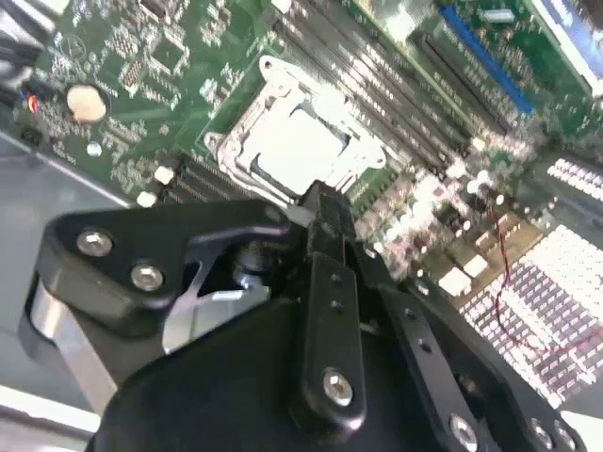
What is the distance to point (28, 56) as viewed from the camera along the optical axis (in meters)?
0.207

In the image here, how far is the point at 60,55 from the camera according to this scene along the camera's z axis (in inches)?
7.83

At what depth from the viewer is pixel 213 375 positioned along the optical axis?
6.4cm

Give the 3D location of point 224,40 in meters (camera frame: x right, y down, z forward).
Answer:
(-0.042, -0.102, 0.206)

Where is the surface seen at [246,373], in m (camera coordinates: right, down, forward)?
(-0.010, 0.027, 0.067)

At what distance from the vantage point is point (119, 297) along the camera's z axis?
0.067 m

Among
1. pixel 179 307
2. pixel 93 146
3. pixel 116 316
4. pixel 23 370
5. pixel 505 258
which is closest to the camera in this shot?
pixel 116 316

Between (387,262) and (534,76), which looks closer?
(534,76)

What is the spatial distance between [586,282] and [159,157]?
27.0 centimetres

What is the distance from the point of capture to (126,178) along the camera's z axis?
0.774ft

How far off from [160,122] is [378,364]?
0.641 ft

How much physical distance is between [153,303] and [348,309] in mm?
43

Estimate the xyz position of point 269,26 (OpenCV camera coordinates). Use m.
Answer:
(-0.015, -0.100, 0.189)

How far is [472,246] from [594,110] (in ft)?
0.394

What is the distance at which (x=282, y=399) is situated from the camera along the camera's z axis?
0.065m

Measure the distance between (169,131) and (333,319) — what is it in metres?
0.185

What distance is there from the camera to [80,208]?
22.9cm

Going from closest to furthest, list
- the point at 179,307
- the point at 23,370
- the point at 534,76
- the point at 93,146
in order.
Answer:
the point at 179,307 < the point at 23,370 < the point at 534,76 < the point at 93,146

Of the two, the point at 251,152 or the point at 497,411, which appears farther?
the point at 251,152

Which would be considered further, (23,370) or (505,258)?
(505,258)

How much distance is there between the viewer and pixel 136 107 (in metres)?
0.217

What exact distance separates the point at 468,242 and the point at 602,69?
0.143m

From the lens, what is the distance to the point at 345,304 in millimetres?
88
